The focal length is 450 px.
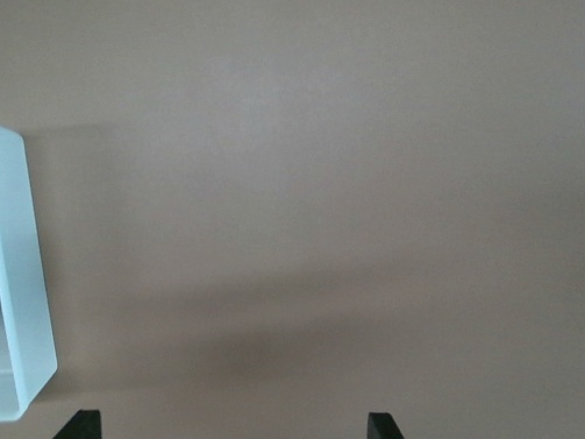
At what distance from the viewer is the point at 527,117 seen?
1.801 feet

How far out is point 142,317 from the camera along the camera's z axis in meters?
0.548

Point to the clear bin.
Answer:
[19, 255]

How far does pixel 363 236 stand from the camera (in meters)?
0.554

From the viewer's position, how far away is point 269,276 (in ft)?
1.812

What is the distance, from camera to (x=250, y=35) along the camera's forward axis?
1.699 ft

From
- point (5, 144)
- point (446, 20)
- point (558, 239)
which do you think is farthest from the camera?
point (558, 239)

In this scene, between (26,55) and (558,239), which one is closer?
(26,55)

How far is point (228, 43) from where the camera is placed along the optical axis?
0.518 metres

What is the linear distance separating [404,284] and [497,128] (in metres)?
0.213

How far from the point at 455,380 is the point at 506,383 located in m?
0.068

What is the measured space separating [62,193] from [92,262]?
0.294 feet

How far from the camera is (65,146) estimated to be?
519 millimetres

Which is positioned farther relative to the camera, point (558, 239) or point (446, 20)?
point (558, 239)

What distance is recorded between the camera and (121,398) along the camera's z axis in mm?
558

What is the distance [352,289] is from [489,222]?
0.183m

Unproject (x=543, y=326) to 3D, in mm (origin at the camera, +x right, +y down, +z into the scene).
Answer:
(319, 137, 581)

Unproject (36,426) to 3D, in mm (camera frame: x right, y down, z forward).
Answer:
(-337, 273, 555)
